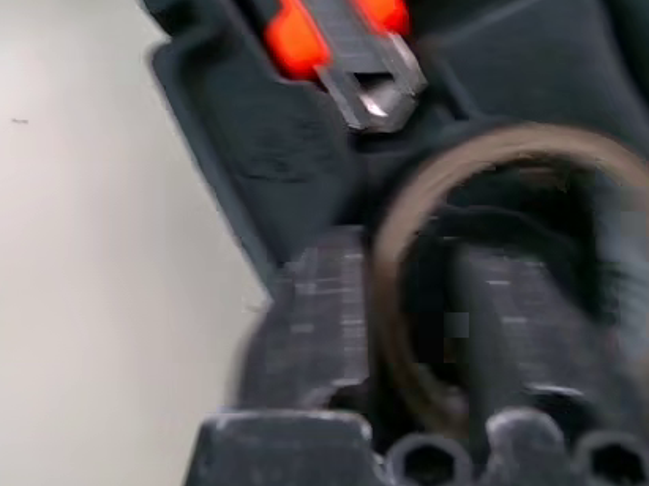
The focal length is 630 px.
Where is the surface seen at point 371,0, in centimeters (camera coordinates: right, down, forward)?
(1.0, -4.9, 12.4)

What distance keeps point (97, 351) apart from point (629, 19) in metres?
0.132

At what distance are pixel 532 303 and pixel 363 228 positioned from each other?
3.3cm

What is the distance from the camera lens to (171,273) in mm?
141

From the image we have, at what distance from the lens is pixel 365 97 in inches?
4.75

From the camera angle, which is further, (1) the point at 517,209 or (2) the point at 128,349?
(2) the point at 128,349

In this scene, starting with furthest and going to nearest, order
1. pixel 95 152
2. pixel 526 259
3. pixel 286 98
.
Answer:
pixel 95 152, pixel 286 98, pixel 526 259

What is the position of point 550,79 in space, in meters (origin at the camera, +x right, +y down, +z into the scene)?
(0.042, -0.031, 0.114)

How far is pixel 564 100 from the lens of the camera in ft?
0.369

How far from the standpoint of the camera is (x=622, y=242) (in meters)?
0.100

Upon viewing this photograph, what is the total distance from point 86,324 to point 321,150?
0.068 m

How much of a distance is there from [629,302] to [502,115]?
0.040 meters

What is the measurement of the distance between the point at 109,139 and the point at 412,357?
9.7 cm

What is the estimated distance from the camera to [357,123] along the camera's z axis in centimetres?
11.8

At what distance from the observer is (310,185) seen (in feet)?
0.372

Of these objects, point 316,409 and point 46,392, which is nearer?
point 316,409

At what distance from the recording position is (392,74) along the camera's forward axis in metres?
0.120

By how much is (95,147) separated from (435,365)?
10.1 centimetres

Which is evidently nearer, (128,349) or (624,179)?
(624,179)

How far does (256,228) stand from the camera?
110mm

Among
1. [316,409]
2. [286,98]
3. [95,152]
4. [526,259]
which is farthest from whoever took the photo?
[95,152]

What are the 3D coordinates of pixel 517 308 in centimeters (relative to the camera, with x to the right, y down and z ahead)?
(2.5, 0.8, 7.8)

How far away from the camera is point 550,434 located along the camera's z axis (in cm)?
5.7
